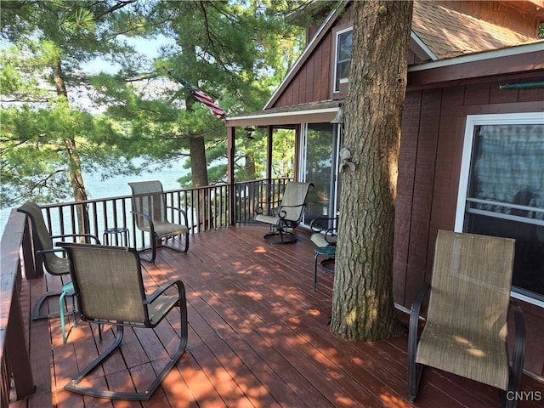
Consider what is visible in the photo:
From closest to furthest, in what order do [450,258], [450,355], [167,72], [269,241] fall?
[450,355] → [450,258] → [269,241] → [167,72]

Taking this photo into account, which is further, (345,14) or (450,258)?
(345,14)

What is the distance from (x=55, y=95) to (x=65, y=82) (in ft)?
2.30

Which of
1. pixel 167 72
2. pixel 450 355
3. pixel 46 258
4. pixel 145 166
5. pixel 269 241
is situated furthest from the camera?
pixel 145 166

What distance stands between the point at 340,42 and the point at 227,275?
14.5ft

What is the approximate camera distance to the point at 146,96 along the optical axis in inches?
351

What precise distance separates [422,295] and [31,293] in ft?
12.6

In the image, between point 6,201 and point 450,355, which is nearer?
point 450,355

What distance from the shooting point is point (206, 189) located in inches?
262

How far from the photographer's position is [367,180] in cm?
275

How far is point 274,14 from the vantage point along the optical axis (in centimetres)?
506

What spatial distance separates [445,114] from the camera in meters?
3.06

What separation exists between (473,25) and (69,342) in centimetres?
646

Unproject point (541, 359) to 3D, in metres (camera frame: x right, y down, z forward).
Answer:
(1.96, 1.13, 2.54)

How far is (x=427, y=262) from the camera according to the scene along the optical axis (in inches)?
131

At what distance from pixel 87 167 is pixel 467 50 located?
949 cm

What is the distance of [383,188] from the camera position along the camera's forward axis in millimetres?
2775

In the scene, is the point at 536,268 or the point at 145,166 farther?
the point at 145,166

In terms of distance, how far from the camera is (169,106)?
896 cm

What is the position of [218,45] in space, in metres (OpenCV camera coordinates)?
(-1.02, -3.00, 6.63)

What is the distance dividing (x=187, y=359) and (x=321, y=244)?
2277mm

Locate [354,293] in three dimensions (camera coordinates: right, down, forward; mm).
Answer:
(676, 739, 2885)

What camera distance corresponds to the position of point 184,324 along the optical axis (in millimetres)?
2723
